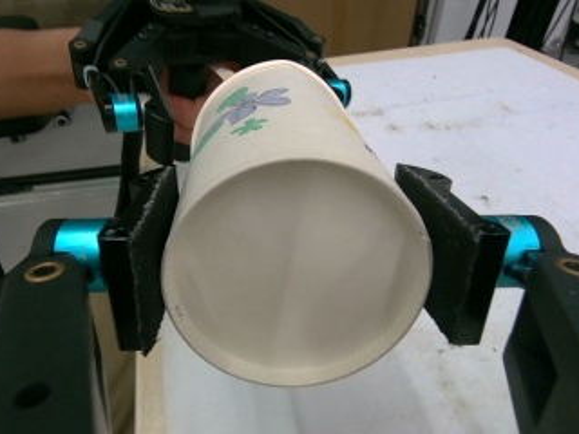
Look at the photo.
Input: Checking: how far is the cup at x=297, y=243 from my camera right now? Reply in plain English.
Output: The cup at x=297, y=243 appears at a camera distance of 7.7 cm.
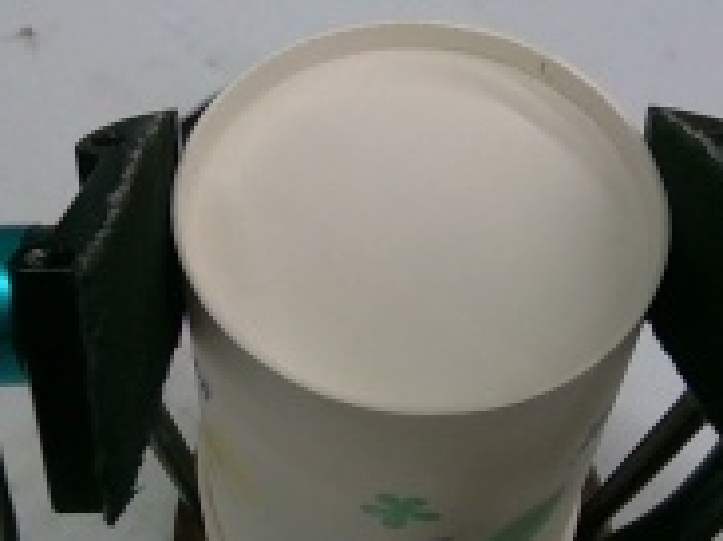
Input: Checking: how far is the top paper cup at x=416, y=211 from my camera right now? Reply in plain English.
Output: The top paper cup at x=416, y=211 appears at a camera distance of 10.0 cm.
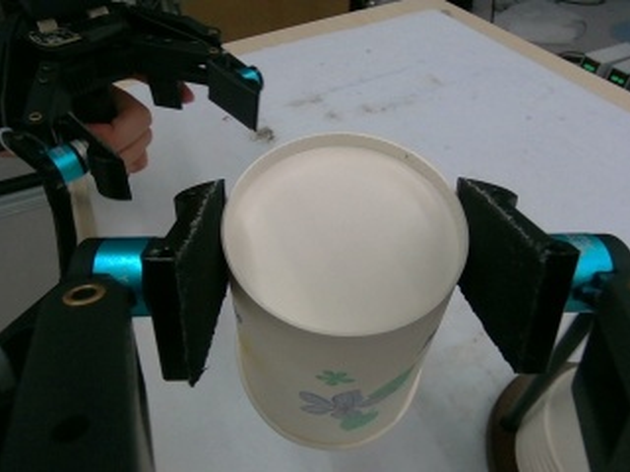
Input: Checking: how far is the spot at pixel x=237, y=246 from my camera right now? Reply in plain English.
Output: The spot at pixel x=237, y=246 appears at a camera distance of 9.4 cm.
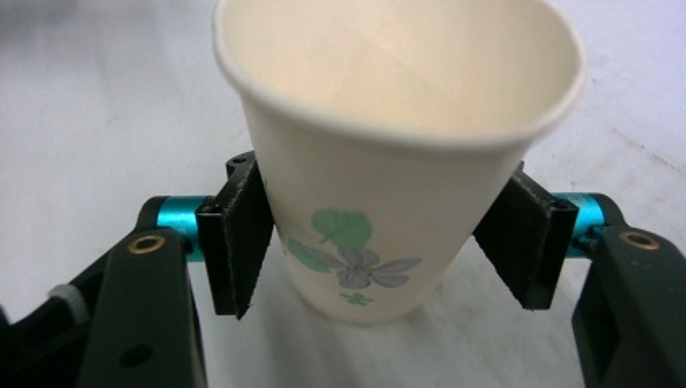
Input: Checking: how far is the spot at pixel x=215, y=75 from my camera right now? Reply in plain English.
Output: The spot at pixel x=215, y=75 appears at a camera distance of 19.4 cm.
